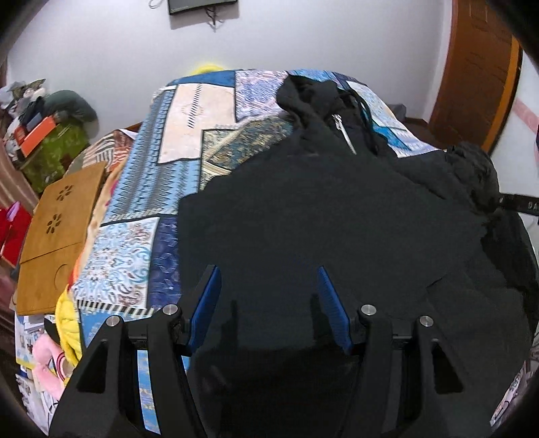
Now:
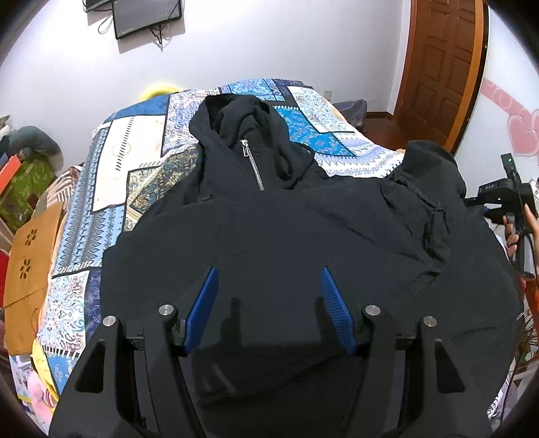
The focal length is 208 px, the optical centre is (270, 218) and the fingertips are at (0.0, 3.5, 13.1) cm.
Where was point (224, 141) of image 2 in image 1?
[317, 114]
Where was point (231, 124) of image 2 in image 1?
[323, 101]
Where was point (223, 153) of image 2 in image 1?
[319, 123]
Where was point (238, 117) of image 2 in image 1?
[331, 95]
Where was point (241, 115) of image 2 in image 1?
[335, 94]
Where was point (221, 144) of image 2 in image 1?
[315, 116]
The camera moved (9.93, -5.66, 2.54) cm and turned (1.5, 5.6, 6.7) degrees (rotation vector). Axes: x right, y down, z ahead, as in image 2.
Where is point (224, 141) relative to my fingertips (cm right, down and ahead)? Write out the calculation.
Same point in image 1: (317, 114)
Lens distortion: too large to triangulate
Estimated depth ≈ 29.9 cm
Right of the camera ≈ -7.0 cm
Down from the camera ≈ -11.8 cm
Offset = (right, down, depth) - fingertips = (-7.0, -11.8, 29.9) - (0.0, 3.5, 13.1) = (-7.0, -15.3, 16.8) cm
Between the fingers? no
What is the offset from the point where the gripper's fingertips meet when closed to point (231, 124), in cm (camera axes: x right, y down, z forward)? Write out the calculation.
Same point in image 1: (323, 101)
Lens distortion: too large to triangulate
Estimated depth ≈ 29.9 cm
Right of the camera ≈ -6.1 cm
Down from the camera ≈ -14.7 cm
Offset = (right, down, depth) - fingertips = (-6.1, -14.7, 29.9) - (0.0, 3.5, 13.1) = (-6.1, -18.2, 16.8) cm
Between the fingers? no
